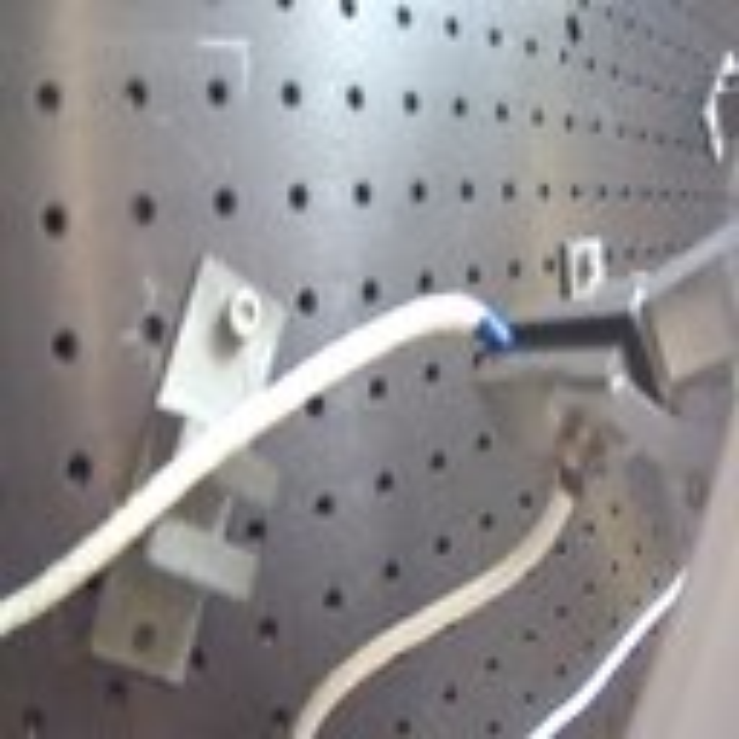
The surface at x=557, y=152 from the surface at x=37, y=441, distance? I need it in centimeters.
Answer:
23.0
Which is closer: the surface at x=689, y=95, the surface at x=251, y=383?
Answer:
surface at x=251, y=383
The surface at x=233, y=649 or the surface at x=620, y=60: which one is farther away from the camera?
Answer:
surface at x=620, y=60
